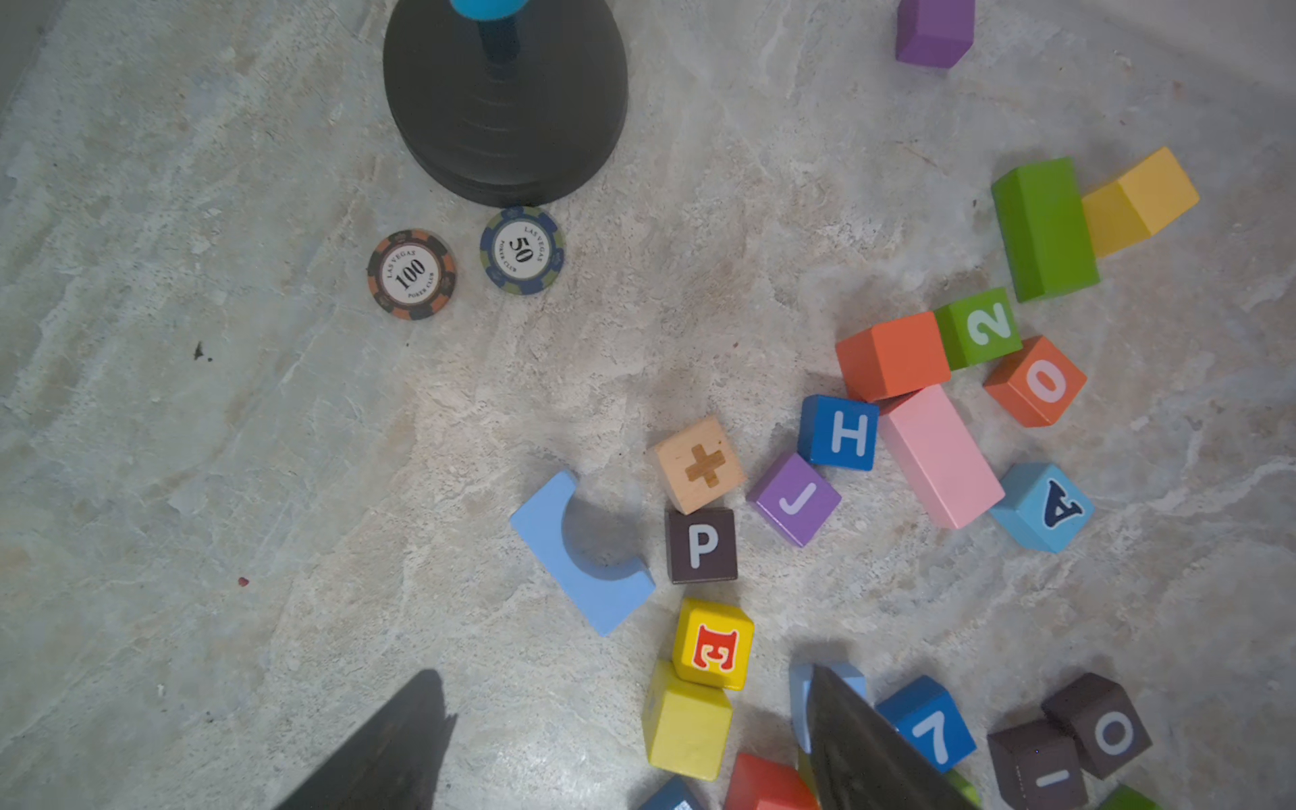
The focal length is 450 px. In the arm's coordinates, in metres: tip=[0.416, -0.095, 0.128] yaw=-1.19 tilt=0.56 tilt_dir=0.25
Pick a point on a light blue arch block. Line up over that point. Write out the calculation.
Light blue arch block: pixel (609, 592)
Where the gripper would land: (611, 580)
Offset right in the image ≈ -0.001 m
Offset up in the image ≈ -0.004 m
Image right, in the arm's axes = (cos(yaw), sin(yaw)) = (cos(-1.19), sin(-1.19)) = (0.372, -0.928)
Image up, in the arm's axes = (-sin(yaw), cos(yaw)) = (0.928, 0.372)
Move = offset right * image right + offset up * image up = -0.001 * (0.372, -0.928) + (-0.004) * (0.928, 0.372) = (-0.004, -0.001) m
New position = tip + move = (0.416, -0.095) + (-0.004, -0.001) = (0.412, -0.096) m
Length of the move = sqrt((-0.004)^2 + (-0.001)^2) = 0.004 m
Lined up before the move (within 0.02 m)? 0.004 < 0.02, so yes
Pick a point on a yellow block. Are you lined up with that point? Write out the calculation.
Yellow block: pixel (686, 710)
Where the gripper would land: (611, 580)
Offset right in the image ≈ 0.030 m
Offset up in the image ≈ -0.048 m
Image right, in the arm's axes = (cos(yaw), sin(yaw)) = (cos(-1.19), sin(-1.19)) = (0.372, -0.928)
Image up, in the arm's axes = (-sin(yaw), cos(yaw)) = (0.928, 0.372)
Move = offset right * image right + offset up * image up = 0.030 * (0.372, -0.928) + (-0.048) * (0.928, 0.372) = (-0.033, -0.046) m
New position = tip + move = (0.416, -0.095) + (-0.033, -0.046) = (0.383, -0.141) m
Length of the move = sqrt((-0.033)^2 + (-0.046)^2) = 0.057 m
Lined up (within 0.02 m)? 0.057 >= 0.02, so no
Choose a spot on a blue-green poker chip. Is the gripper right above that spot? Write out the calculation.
Blue-green poker chip: pixel (524, 246)
Where the gripper would land: (611, 580)
Offset right in the image ≈ -0.041 m
Offset up in the image ≈ 0.140 m
Image right, in the arm's axes = (cos(yaw), sin(yaw)) = (cos(-1.19), sin(-1.19)) = (0.372, -0.928)
Image up, in the arm's axes = (-sin(yaw), cos(yaw)) = (0.928, 0.372)
Move = offset right * image right + offset up * image up = -0.041 * (0.372, -0.928) + 0.140 * (0.928, 0.372) = (0.115, 0.090) m
New position = tip + move = (0.416, -0.095) + (0.115, 0.090) = (0.531, -0.005) m
Length of the move = sqrt(0.115^2 + 0.090^2) = 0.146 m
Lined up (within 0.02 m)? 0.146 >= 0.02, so no
